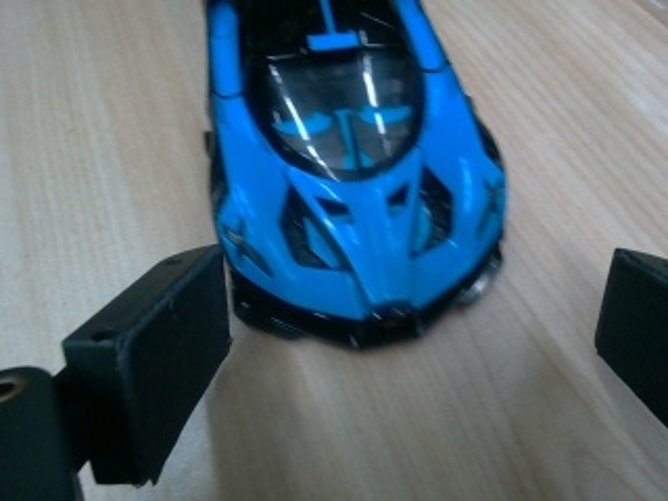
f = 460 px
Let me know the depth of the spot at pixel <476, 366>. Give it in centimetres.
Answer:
Roughly 10.4 centimetres.
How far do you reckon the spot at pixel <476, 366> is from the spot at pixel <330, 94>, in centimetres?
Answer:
Approximately 7.0 centimetres.
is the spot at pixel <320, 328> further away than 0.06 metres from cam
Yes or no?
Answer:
yes
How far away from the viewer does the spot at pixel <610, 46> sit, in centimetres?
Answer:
Roughly 15.7 centimetres from the viewpoint.
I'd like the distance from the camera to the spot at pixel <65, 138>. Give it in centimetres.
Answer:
About 13.8 centimetres.
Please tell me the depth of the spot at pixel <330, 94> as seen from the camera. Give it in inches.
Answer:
Around 3.9 inches.
